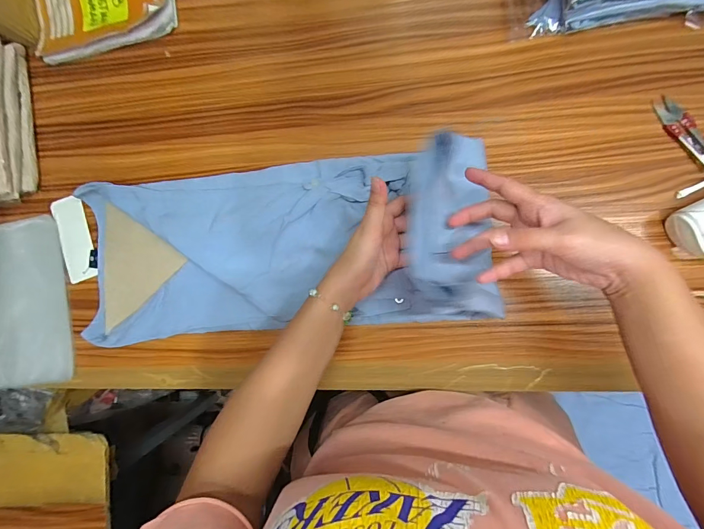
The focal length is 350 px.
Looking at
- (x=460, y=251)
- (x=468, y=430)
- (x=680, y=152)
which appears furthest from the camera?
(x=680, y=152)

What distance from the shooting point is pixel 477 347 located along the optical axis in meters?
0.420

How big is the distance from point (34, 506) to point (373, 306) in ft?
1.852

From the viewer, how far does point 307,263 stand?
1.415 feet

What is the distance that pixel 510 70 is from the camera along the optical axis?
42.7 centimetres

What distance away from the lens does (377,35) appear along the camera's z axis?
1.520ft

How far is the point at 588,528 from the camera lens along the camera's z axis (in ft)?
0.562

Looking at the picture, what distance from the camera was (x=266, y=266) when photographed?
437 mm

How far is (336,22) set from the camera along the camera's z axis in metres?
0.468

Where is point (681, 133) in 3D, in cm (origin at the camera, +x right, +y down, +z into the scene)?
(37.1, -14.8, 39.5)

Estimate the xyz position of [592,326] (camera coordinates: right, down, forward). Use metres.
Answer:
(0.274, 0.071, 0.400)

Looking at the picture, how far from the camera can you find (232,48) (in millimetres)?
476

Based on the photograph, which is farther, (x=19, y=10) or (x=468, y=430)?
(x=19, y=10)

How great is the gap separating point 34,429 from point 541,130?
2.700ft

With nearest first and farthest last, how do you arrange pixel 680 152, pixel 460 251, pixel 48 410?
pixel 460 251, pixel 680 152, pixel 48 410

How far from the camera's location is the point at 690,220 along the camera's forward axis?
14.35 inches

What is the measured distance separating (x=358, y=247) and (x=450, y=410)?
18.6 centimetres

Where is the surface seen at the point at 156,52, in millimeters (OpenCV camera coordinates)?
(-271, -294, 488)

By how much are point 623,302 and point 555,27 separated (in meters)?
0.333

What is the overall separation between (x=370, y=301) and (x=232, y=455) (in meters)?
0.211

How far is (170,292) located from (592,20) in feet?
1.948

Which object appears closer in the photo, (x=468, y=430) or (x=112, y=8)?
(x=468, y=430)
